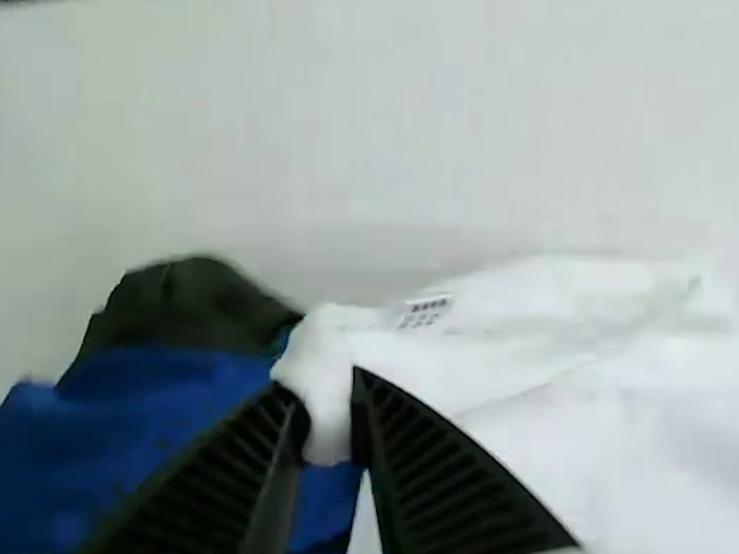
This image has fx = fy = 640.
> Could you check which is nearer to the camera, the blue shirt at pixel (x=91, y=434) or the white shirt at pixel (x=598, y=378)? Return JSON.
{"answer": "white shirt"}
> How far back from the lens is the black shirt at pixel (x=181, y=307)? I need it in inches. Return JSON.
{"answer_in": 12.9}
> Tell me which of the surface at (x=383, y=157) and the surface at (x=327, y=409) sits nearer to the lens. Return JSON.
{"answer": "surface at (x=327, y=409)"}
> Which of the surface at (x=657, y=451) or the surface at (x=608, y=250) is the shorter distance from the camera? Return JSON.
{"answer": "surface at (x=657, y=451)"}
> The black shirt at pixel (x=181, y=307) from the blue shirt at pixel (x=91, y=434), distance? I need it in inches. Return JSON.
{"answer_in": 2.9}
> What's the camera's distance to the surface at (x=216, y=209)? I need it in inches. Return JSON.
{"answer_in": 16.1}
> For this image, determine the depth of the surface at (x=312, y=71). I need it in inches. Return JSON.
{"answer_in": 17.1}
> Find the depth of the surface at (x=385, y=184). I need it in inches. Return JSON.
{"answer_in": 15.5}
